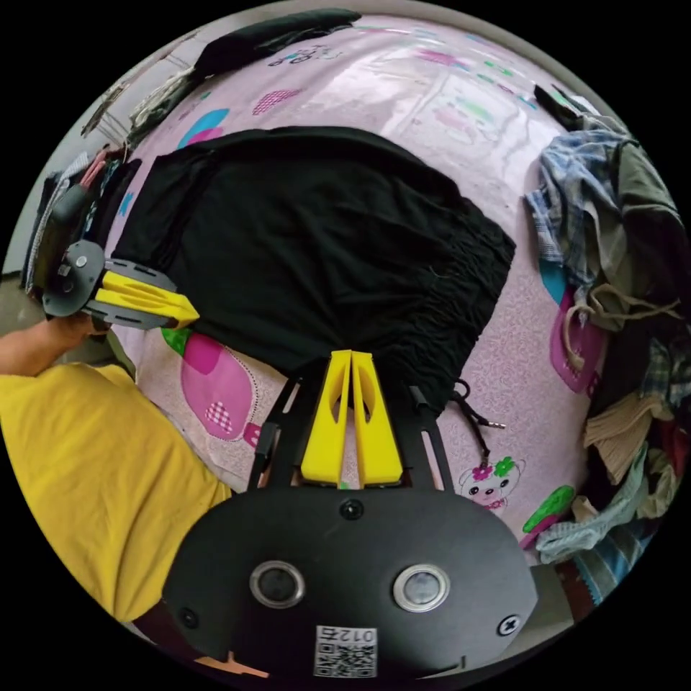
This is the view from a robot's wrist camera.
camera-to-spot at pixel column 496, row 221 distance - 14.6 centimeters.
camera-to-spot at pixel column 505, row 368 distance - 17.0 centimeters.
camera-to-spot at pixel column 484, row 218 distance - 12.9 centimeters.
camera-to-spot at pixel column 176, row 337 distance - 21.2 centimeters.
